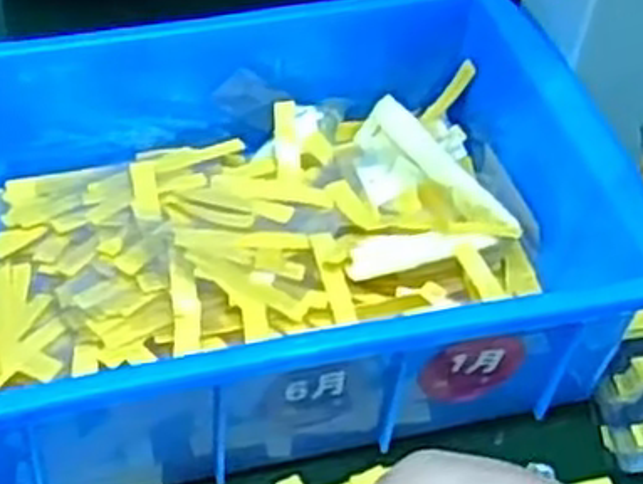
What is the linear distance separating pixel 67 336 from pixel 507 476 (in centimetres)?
15.7

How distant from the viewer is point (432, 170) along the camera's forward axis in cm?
35.1

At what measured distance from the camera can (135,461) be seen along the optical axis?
0.310 m

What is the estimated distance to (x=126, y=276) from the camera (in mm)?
317

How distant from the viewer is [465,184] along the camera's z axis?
1.139 feet

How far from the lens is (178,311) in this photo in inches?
12.32

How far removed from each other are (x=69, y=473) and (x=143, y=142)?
11.9cm

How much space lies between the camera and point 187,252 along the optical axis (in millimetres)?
322

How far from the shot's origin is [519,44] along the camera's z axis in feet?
1.132

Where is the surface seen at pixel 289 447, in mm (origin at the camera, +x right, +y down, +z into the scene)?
(-9, 58, 318)

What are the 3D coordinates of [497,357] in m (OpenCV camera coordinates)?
(0.047, 0.030, 0.298)

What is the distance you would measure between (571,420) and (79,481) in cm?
14.4

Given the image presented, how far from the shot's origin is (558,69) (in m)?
0.337

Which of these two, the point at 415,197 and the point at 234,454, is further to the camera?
the point at 415,197

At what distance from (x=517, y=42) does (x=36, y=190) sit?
16.1cm

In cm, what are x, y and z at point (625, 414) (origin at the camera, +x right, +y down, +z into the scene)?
(8.8, 5.0, 33.1)

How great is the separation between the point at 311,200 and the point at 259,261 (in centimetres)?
3.8

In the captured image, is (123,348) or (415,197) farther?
(415,197)

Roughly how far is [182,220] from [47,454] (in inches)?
3.08

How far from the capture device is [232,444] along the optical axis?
12.47 inches

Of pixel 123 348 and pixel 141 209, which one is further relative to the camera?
pixel 141 209
